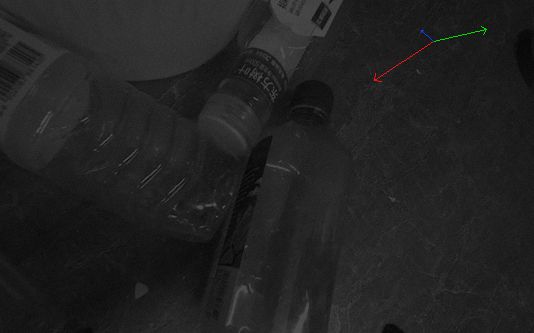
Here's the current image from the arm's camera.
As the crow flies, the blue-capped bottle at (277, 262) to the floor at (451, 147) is 24.8 centimetres.
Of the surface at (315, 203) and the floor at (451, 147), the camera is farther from the floor at (451, 147).
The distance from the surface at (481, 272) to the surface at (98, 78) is 34.6 centimetres.
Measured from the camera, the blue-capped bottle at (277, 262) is 15.4 centimetres away.
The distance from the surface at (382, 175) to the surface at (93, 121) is 23.4 centimetres.
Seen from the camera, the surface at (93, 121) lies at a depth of 13.2 centimetres.
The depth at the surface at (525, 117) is 37.4 centimetres.
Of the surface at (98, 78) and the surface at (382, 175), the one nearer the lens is the surface at (98, 78).
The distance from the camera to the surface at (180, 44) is 18.1 centimetres.
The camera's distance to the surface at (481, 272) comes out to 28.6 centimetres.
